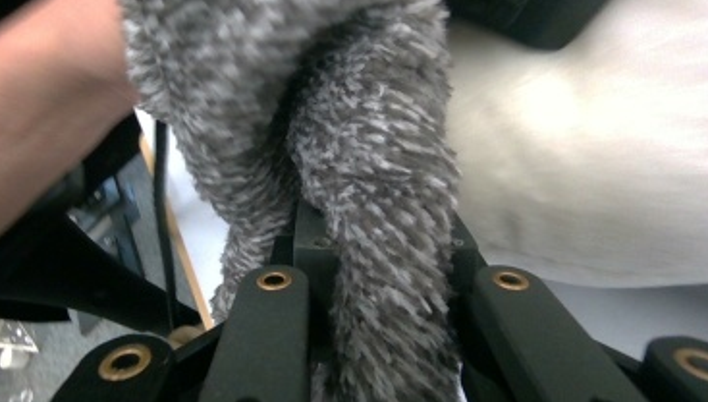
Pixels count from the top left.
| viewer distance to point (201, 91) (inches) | 3 |
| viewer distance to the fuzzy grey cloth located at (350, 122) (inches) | 3 |
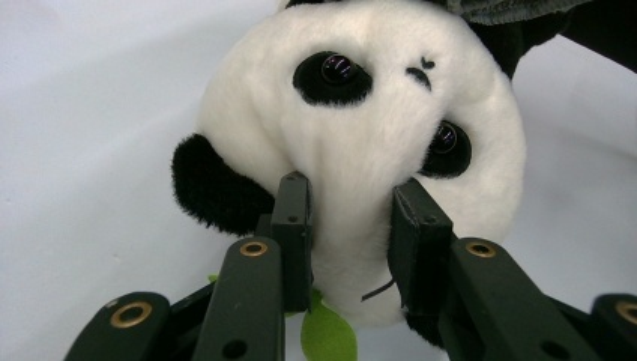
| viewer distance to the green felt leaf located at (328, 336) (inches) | 6 |
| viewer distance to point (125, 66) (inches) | 9 |
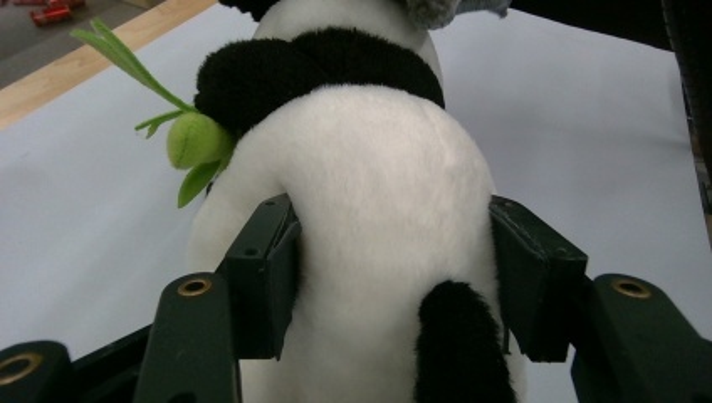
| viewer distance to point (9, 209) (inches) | 9 |
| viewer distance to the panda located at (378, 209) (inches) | 4 |
